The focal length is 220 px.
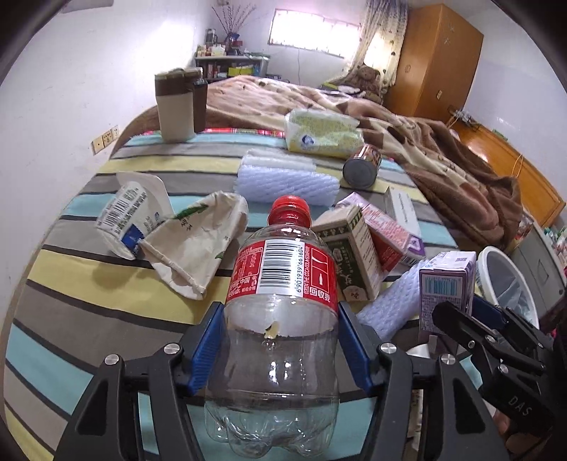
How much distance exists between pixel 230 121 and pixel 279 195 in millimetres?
393

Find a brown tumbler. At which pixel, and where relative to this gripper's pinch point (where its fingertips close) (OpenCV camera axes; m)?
(175, 106), offset (-0.168, -0.261, 0.132)

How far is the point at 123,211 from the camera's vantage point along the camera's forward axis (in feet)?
0.449

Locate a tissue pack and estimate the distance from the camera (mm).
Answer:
(319, 131), 340 mm

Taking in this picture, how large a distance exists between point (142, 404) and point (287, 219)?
0.537ft

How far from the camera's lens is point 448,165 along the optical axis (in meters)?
0.715

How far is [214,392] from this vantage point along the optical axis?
72 millimetres

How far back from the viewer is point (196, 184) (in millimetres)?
247

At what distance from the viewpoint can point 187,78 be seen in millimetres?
237

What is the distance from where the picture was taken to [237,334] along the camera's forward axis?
8.3 cm

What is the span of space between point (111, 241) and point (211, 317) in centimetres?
11.8

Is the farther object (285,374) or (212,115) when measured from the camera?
(212,115)

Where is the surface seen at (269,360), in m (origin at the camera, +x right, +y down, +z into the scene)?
(-0.004, 0.039, 0.071)

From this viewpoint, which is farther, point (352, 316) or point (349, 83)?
point (349, 83)

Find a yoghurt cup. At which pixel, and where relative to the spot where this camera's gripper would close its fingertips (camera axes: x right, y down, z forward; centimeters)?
[128, 216], offset (-12.0, -6.0, 0.9)

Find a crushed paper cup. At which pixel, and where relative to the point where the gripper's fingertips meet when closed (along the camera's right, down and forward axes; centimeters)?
(198,248), offset (-6.7, -3.5, 4.0)

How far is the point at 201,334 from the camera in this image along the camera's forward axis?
8.2cm

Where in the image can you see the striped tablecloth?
(89, 266)

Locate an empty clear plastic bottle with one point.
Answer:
[280, 319]

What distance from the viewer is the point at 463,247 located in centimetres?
56.4

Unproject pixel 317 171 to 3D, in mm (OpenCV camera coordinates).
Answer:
(54, -117, 310)

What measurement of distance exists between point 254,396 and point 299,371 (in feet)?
0.061
